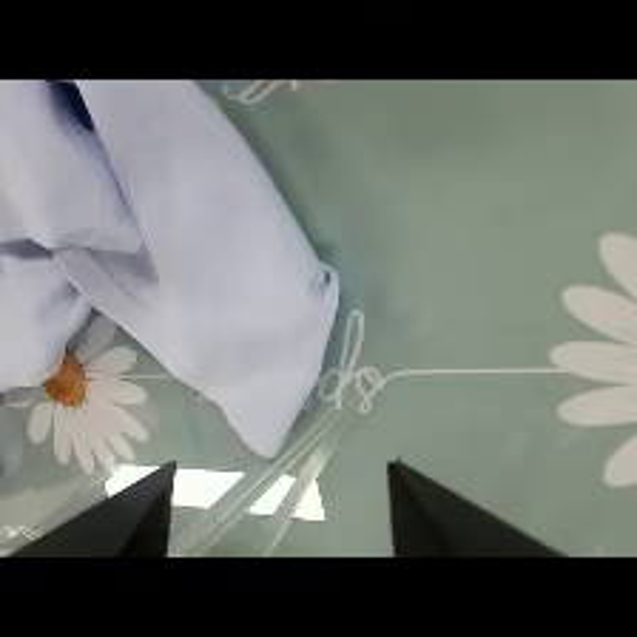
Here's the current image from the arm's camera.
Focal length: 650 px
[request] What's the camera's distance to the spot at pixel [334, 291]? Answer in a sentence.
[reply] I'd estimate 9.9 inches.
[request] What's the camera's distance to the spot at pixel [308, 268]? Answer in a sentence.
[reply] I'd estimate 9.9 inches.
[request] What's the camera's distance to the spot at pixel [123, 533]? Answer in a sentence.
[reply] I'd estimate 5.7 inches.
